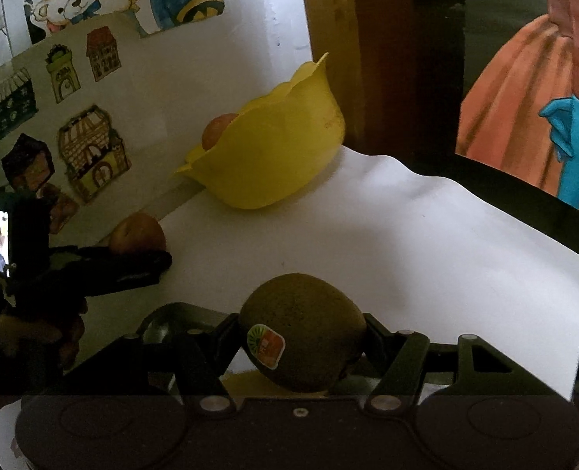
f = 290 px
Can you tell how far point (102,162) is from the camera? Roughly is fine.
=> Looks like 29 centimetres.
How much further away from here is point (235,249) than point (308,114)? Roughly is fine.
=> Depth difference is 6 centimetres.
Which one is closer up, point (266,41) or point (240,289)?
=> Point (240,289) is closer to the camera.
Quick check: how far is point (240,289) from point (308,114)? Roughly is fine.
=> The distance is about 17 centimetres.
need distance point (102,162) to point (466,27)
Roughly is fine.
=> roughly 60 centimetres
